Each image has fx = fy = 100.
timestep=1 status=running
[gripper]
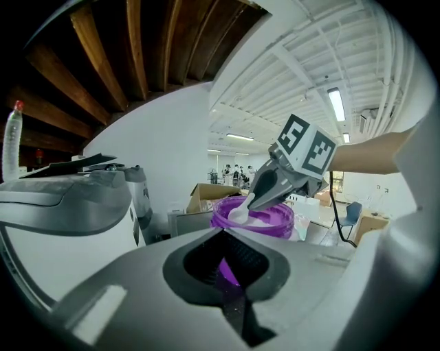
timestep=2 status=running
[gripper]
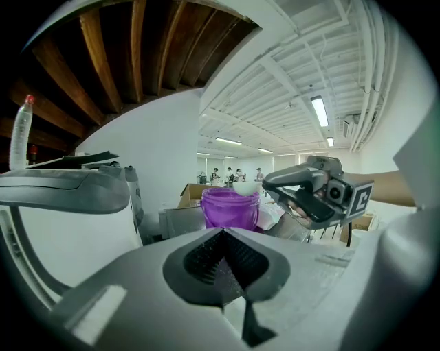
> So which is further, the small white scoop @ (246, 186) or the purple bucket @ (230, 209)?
purple bucket
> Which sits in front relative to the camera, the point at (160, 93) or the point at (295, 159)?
point at (160, 93)
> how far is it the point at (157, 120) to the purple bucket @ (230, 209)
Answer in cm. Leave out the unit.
151.8
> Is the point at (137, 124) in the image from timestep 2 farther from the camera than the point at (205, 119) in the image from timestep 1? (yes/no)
no
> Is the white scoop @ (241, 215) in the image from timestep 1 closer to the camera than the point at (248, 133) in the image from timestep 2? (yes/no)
yes
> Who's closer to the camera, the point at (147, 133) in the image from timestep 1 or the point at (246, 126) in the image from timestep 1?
point at (147, 133) in the image from timestep 1
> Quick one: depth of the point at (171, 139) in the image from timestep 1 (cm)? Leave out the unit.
123.1
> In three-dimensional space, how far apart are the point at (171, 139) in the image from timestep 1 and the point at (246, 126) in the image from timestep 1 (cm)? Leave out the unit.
259.5
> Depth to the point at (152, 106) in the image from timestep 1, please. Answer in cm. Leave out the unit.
100.9
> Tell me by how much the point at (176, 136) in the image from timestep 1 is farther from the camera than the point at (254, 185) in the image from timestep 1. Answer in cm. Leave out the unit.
103.9
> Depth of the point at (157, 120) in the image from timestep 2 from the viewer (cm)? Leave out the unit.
115.4
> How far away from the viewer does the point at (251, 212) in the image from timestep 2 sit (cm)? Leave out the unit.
22.9
